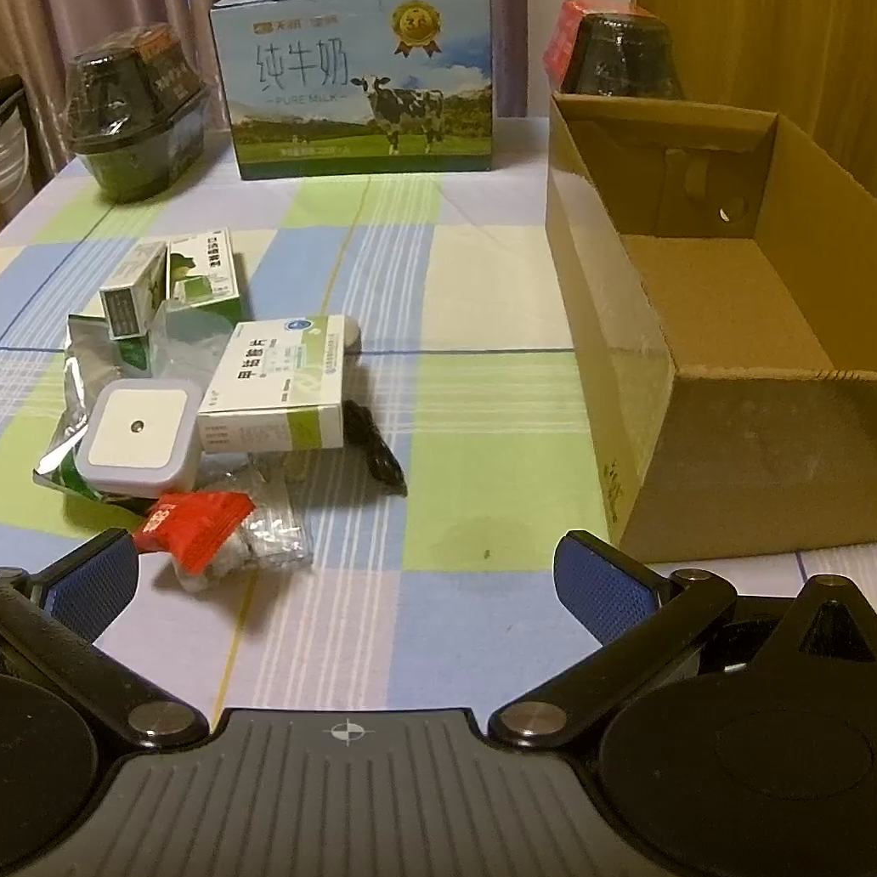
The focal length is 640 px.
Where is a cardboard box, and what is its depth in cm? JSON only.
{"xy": [789, 376], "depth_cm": 20.3}
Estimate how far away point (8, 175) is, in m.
1.463
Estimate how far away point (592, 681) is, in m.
0.062
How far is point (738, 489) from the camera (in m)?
0.248
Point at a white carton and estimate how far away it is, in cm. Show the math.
Location: (274, 395)
Edges: (210, 384), (342, 384)
Apparent size = 342 - 210 = 132 px
Real size ≈ 7.1 cm
Depth = focal length * real size / apparent size = 640 * 7.1 / 132 = 34.4 cm
